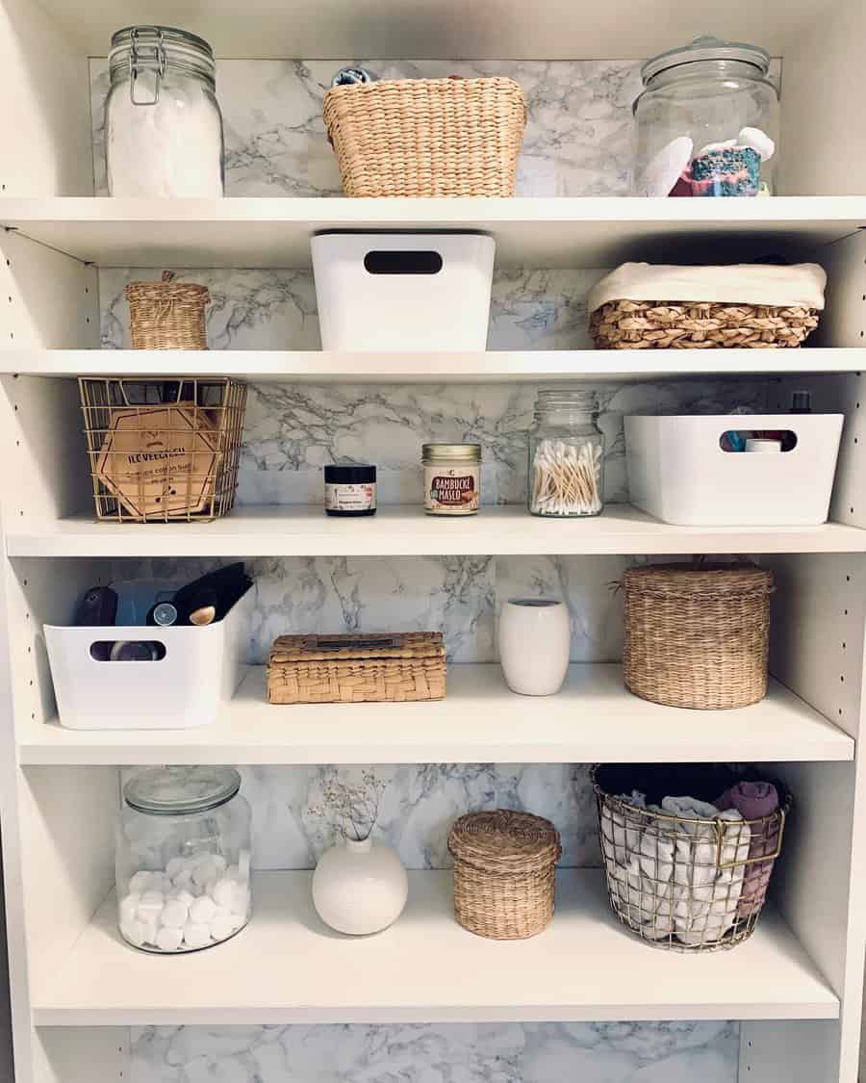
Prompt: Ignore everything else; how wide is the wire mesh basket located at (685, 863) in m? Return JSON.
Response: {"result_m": 0.22}

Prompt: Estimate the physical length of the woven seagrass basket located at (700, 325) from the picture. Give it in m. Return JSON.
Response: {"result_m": 0.25}

